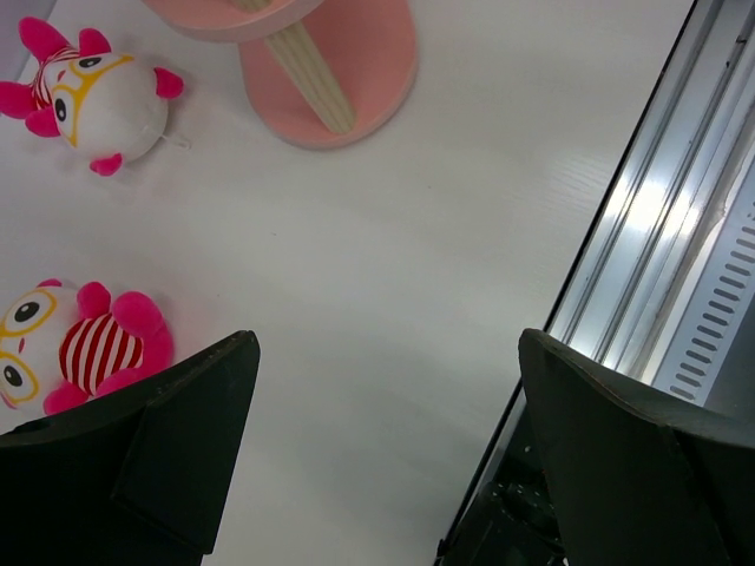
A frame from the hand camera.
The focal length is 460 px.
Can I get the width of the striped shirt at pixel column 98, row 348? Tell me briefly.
Around 68 mm across.
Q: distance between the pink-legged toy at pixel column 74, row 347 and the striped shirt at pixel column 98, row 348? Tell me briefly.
Around 21 mm.
